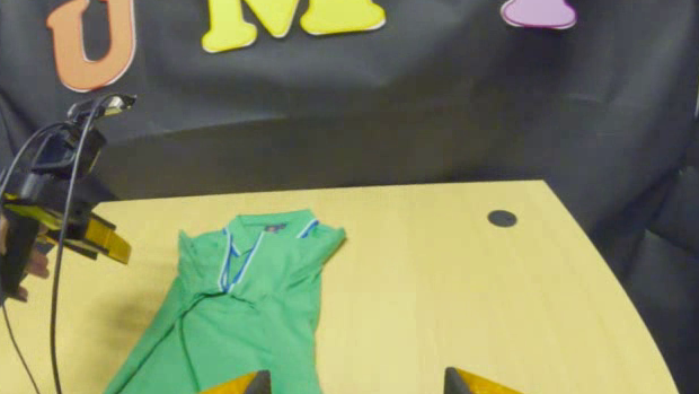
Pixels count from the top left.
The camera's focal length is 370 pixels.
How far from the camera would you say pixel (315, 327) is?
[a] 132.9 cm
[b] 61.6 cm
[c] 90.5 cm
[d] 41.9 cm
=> d
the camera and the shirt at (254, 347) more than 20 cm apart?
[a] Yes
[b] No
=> a
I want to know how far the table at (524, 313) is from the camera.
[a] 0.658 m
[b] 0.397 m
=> b
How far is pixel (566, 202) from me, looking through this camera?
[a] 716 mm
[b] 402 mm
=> a
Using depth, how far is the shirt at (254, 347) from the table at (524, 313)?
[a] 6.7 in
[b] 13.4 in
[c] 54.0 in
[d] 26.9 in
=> b
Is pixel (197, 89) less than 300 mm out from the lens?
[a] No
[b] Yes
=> a
